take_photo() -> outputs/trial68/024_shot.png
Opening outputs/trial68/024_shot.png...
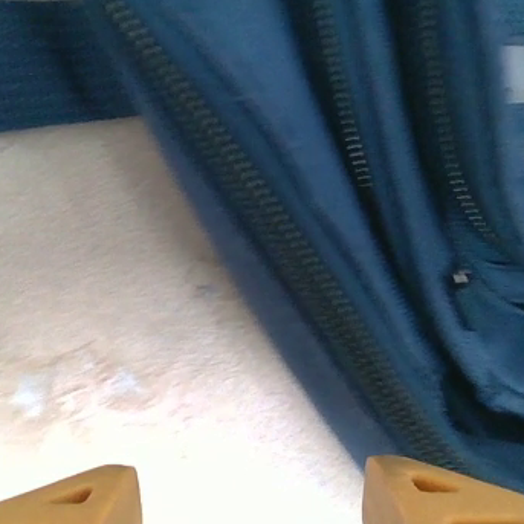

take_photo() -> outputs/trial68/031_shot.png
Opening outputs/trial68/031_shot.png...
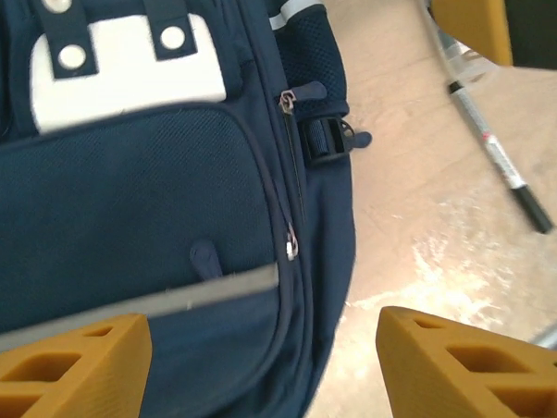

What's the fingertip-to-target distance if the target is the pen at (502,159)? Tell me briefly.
Looks like 0.29 meters.
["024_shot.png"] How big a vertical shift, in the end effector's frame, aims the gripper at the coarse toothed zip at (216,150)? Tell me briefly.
Roughly 0.05 meters up.
